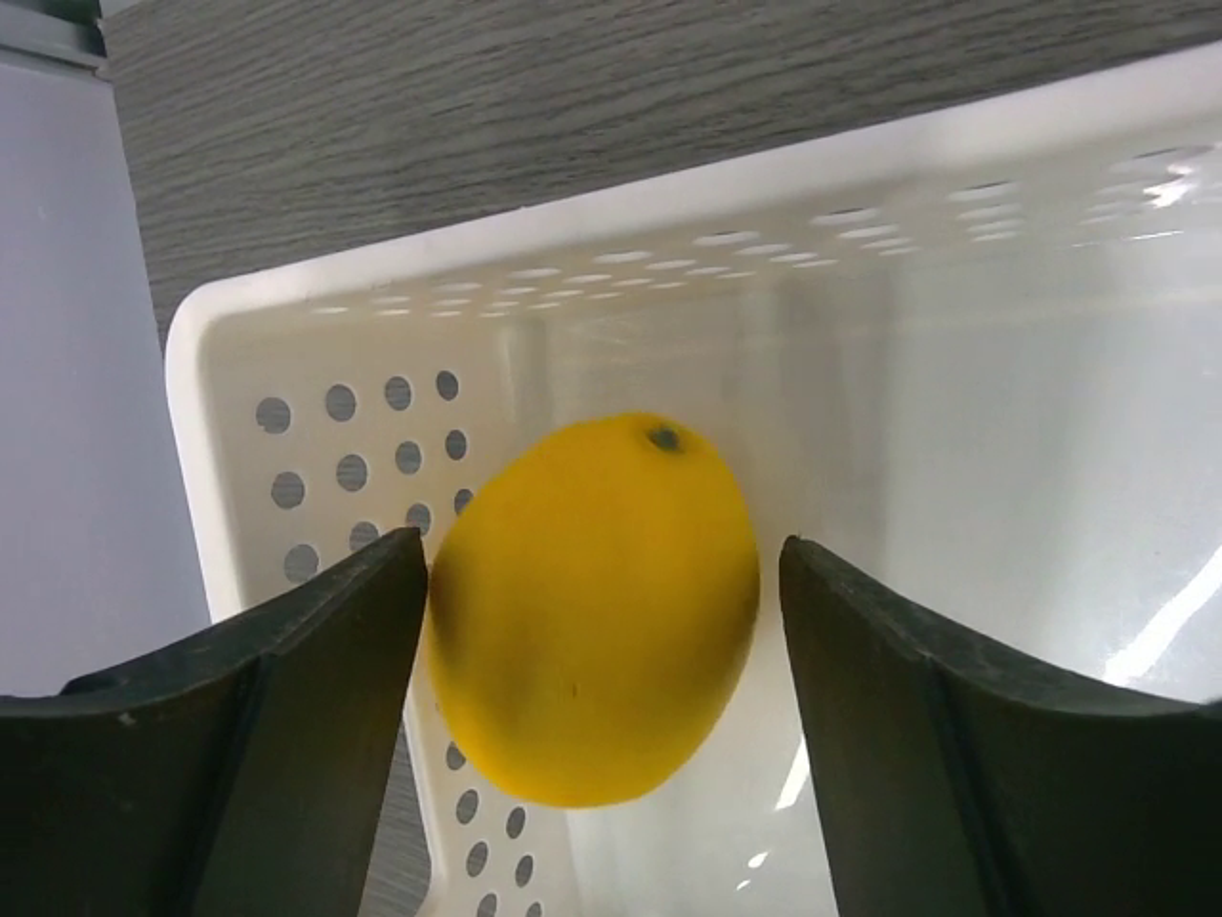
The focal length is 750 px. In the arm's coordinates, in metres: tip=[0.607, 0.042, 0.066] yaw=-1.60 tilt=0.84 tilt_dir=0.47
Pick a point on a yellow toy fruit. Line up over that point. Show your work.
Yellow toy fruit: at (596, 577)
Where the gripper would land: (600, 546)
Gap right in the image: about 0.012 m
Gap up in the image: about 0.001 m
Image right, in the arm's axes = (cos(yaw), sin(yaw)) = (cos(-1.60), sin(-1.60)) = (-0.029, -1.000)
Image up, in the arm's axes = (-sin(yaw), cos(yaw)) = (1.000, -0.029)
Move = gap right * image right + gap up * image up = 0.012 * (-0.029, -1.000) + 0.001 * (1.000, -0.029) = (0.001, -0.012) m
Goal = tip + move = (0.607, 0.042) + (0.001, -0.012) = (0.608, 0.030) m
Distance to move = sqrt(0.001^2 + (-0.012)^2) = 0.012 m
Lined up to begin with (within 0.02 m)? 0.012 < 0.02, so yes
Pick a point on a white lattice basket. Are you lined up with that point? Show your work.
White lattice basket: at (940, 325)
Where the gripper would land: (600, 546)
Gap right in the image: about 0.057 m
Gap up in the image: about 0.045 m
Image right, in the arm's axes = (cos(yaw), sin(yaw)) = (cos(-1.60), sin(-1.60)) = (-0.029, -1.000)
Image up, in the arm's axes = (-sin(yaw), cos(yaw)) = (1.000, -0.029)
Move = gap right * image right + gap up * image up = 0.057 * (-0.029, -1.000) + 0.045 * (1.000, -0.029) = (0.043, -0.058) m
Goal = tip + move = (0.607, 0.042) + (0.043, -0.058) = (0.650, -0.016) m
Distance to move = sqrt(0.043^2 + (-0.058)^2) = 0.072 m
Lined up (within 0.02 m)? 0.072 >= 0.02, so no
